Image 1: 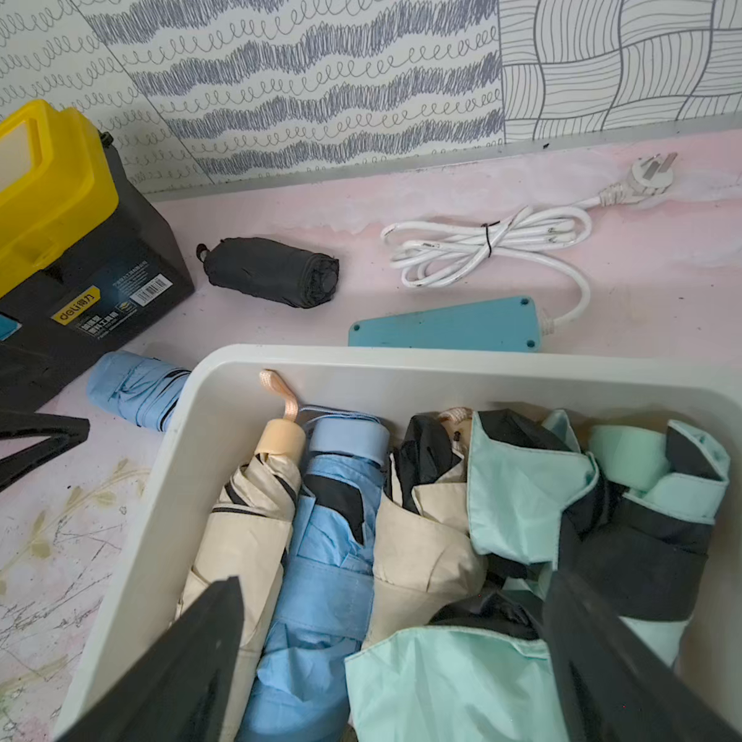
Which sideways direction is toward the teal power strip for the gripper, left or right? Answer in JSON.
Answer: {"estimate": "right"}
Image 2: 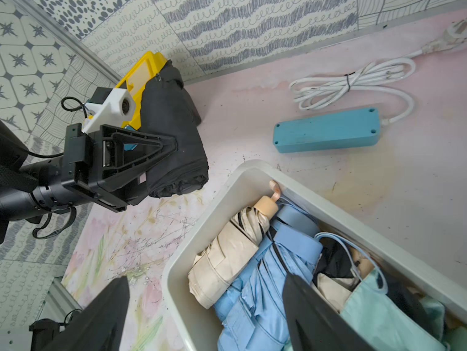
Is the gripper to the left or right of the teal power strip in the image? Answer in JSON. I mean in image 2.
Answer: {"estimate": "left"}
